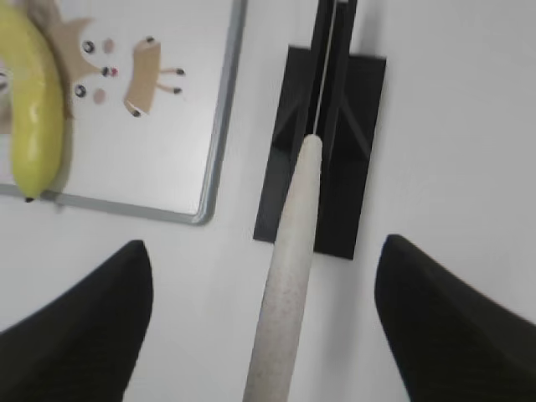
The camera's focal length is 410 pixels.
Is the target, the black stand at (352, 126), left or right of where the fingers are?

Right

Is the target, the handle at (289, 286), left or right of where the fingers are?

Right

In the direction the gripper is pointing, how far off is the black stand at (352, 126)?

14.8 centimetres

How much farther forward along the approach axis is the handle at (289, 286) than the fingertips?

4.4 centimetres

